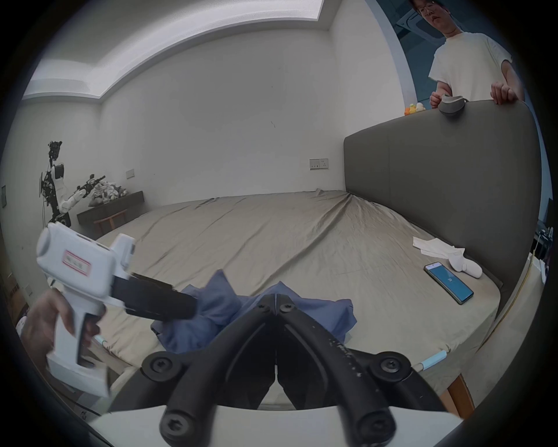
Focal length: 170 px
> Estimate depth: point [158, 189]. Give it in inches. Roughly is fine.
The estimated depth of point [158, 189] from the camera is 59 in.
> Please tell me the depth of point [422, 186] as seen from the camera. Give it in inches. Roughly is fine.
In camera coordinates, point [422, 186] has a depth of 19 in.
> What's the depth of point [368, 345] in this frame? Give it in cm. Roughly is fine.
From the lens, point [368, 345] is about 20 cm away.
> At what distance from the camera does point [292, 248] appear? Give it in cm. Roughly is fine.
Seen from the camera, point [292, 248] lies at a depth of 53 cm.
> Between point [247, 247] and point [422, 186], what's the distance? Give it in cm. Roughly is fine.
The distance from point [247, 247] to point [422, 186] is 73 cm.
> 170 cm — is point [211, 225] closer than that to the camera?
yes
